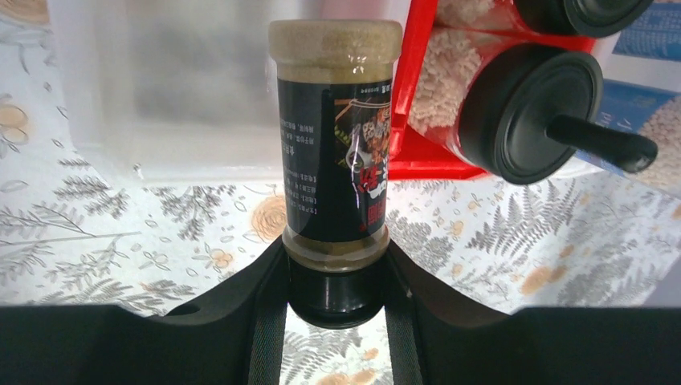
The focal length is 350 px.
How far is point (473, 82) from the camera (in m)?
0.156
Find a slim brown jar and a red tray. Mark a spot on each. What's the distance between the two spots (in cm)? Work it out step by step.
Slim brown jar: pixel (334, 55), depth ≈ 8.5 cm
Red tray: pixel (422, 160), depth ≈ 24.7 cm
Gap across the image ≈ 6.0 cm
Depth gap = 24.7 - 8.5 = 16.2 cm
Total distance = √(gap across the image² + depth gap²) = √(6.0² + 16.2²) = 17.3 cm
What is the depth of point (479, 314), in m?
0.069
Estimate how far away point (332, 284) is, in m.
0.111
